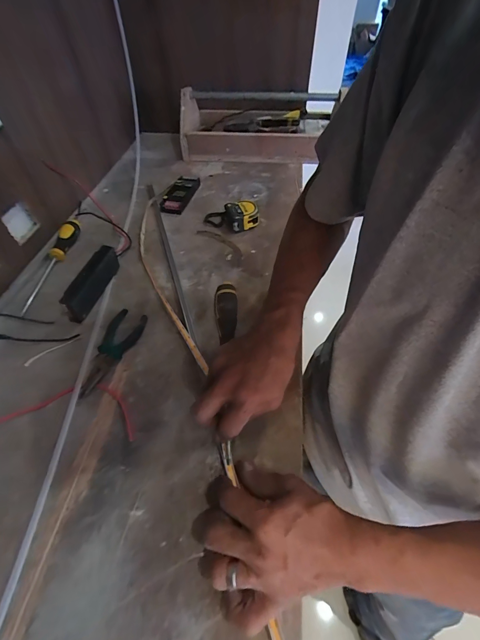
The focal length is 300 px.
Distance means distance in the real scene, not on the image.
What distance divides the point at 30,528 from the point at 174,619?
18.1 centimetres

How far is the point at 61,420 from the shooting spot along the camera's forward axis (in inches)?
15.74

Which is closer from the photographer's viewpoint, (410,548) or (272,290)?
(410,548)

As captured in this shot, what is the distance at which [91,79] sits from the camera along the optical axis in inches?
27.36

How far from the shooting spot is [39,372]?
0.443 meters

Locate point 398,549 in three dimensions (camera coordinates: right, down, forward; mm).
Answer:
(133, 193, 250)

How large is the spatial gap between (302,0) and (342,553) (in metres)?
1.049

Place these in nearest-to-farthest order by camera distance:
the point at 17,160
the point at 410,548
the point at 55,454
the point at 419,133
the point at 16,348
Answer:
the point at 419,133 → the point at 410,548 → the point at 55,454 → the point at 16,348 → the point at 17,160

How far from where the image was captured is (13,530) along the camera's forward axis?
32.2cm

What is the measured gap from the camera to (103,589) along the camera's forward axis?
28.9 cm

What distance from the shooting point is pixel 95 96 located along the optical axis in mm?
771

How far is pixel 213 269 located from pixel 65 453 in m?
0.371

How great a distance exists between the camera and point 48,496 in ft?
1.127

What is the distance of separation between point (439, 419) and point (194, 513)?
0.265 m

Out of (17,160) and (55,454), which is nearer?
(55,454)

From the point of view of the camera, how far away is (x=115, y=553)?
1.006ft

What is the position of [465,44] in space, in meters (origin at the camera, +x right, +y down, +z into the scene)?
(0.129, -0.157, 0.171)

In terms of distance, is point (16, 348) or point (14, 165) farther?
point (14, 165)

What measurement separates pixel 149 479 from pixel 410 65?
17.70 inches

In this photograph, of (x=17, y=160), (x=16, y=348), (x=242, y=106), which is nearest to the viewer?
(x=16, y=348)

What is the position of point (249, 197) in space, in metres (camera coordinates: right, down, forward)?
(0.024, -0.304, 0.744)

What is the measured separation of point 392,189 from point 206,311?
33.6 centimetres

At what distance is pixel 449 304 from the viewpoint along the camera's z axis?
21.3cm
